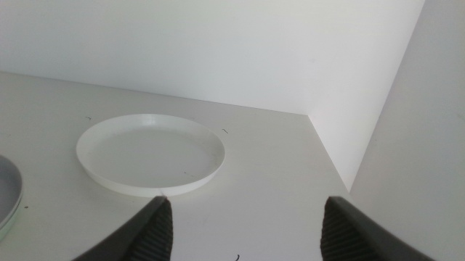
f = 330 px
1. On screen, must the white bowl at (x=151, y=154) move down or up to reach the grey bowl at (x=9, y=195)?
Down
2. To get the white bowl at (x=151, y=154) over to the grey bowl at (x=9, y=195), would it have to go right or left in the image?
Left
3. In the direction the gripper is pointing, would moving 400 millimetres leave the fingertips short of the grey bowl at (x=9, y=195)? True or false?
False
